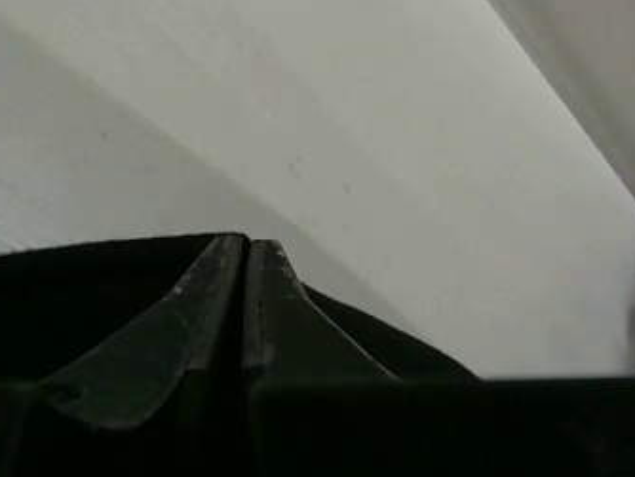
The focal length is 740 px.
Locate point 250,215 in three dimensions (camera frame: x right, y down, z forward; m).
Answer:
(-0.033, -0.011, 0.356)

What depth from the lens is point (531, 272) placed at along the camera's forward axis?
0.562 metres

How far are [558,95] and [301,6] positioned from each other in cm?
30.0

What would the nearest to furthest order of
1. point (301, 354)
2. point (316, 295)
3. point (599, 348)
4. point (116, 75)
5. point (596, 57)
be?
point (301, 354), point (116, 75), point (316, 295), point (596, 57), point (599, 348)

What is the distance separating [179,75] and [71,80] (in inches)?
2.16

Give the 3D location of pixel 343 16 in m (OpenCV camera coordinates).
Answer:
(0.014, -0.125, 0.409)

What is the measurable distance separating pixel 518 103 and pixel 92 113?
1.181 feet

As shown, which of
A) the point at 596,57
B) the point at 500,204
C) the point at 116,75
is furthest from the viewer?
the point at 596,57

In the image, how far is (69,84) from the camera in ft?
0.934

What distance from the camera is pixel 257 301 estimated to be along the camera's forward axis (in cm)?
10.7

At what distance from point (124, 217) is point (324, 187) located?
12.5cm

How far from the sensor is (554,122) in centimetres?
60.1

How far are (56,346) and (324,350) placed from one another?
0.204 metres

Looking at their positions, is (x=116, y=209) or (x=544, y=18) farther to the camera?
(x=544, y=18)

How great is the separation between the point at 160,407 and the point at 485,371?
1.539 feet

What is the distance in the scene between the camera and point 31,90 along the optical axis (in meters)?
0.273

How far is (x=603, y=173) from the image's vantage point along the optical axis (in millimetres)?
669

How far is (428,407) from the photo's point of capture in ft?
0.113

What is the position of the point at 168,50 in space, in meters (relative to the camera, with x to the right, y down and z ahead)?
(-0.066, -0.083, 0.320)

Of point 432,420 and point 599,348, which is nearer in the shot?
point 432,420

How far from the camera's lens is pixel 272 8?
36.9 centimetres

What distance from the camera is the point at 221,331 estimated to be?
96mm

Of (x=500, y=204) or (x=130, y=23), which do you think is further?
(x=500, y=204)
